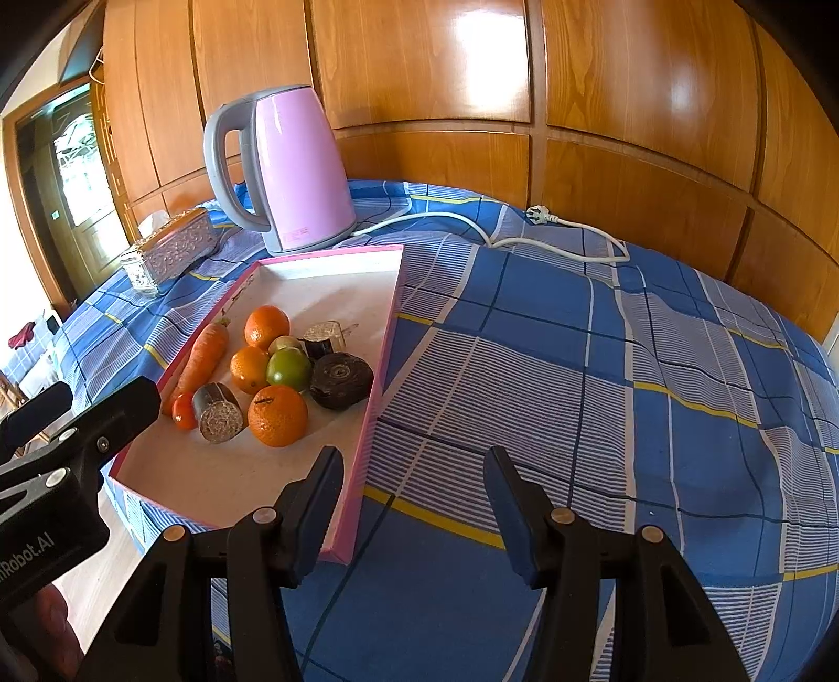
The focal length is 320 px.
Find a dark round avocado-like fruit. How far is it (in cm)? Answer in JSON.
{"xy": [342, 377], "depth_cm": 20.1}
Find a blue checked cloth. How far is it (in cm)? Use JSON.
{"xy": [642, 389], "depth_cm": 21.1}
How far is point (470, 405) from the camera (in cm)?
21.1
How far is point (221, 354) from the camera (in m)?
0.254
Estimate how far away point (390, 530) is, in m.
0.154
